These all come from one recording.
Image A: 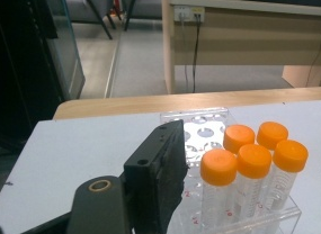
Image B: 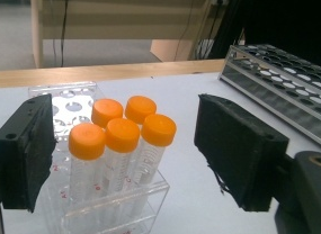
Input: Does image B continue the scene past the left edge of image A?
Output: no
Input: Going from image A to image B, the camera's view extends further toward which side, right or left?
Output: right
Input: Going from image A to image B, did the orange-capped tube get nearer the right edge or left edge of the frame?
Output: left edge
